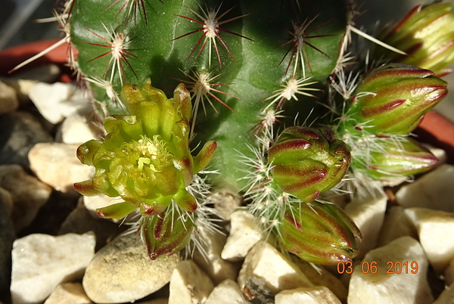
<question>Can u tell how long the green bud with red stripes at x=393, y=100 is
Use metres. Answer in JSON.</question>
<answer>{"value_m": 0.020}</answer>
<question>Looking at the open green flower at x=145, y=154, how wide is it? Use metres. Answer in JSON.</question>
<answer>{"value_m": 0.023}</answer>
<question>Tell me if the unopened bud at x=308, y=161 is wider than 0.03 m. Answer in JSON.</question>
<answer>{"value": false}</answer>
<question>Tell me the distance from the camera to the open green flower at x=145, y=154. Use metres. Answer in JSON.</question>
<answer>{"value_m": 0.094}</answer>
